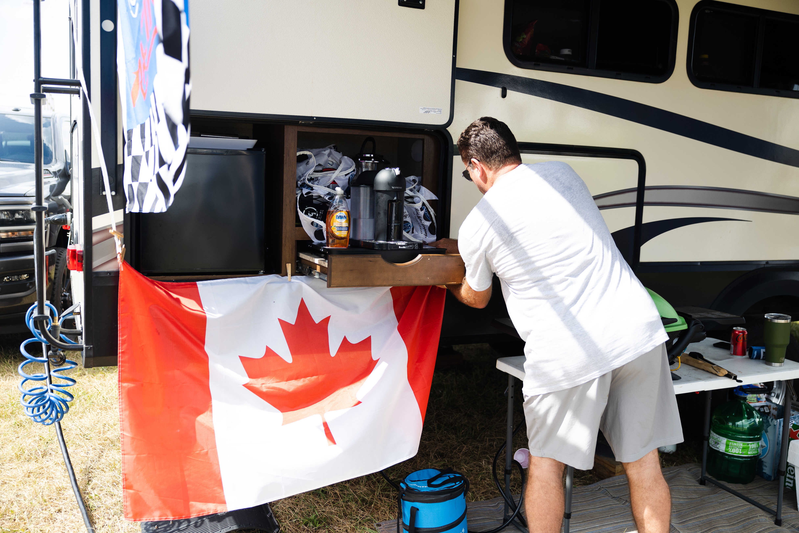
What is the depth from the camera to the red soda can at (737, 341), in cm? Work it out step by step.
Opposite edges: (739, 326), (738, 356)
Actual span across the view ≈ 15.1 cm
Apparent span = √((739 - 738)² + (356 - 326)²) = 30 px
Focal length ≈ 600 px
Distance = focal length × actual span / apparent span = 600 × 15.1 / 30 = 302.0 cm
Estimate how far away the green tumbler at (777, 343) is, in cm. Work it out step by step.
Opposite edges: (777, 313), (775, 366)
Actual span across the view ≈ 25.1 cm
Apparent span = √((777 - 775)² + (366 - 313)²) = 53 px
Distance = focal length × actual span / apparent span = 600 × 25.1 / 53 = 284.2 cm
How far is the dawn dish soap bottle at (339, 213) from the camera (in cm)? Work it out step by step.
Opposite edges: (337, 187), (337, 248)
Actual span across the view ≈ 24.0 cm
Apparent span = 248 - 187 = 61 px
Distance = focal length × actual span / apparent span = 600 × 24.0 / 61 = 236.1 cm
